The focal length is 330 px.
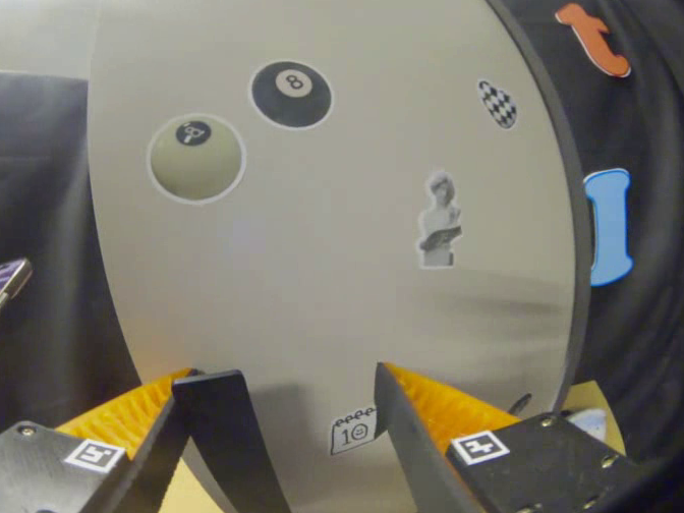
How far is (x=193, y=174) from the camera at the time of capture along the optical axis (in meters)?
0.118

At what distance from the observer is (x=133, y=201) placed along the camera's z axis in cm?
10.9

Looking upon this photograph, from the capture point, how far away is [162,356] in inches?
4.48

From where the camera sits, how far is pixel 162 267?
0.115 meters

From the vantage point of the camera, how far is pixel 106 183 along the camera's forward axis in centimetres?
10.4

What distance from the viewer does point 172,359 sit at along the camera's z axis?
11.5 centimetres

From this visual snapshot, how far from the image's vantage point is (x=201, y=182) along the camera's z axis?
119 millimetres
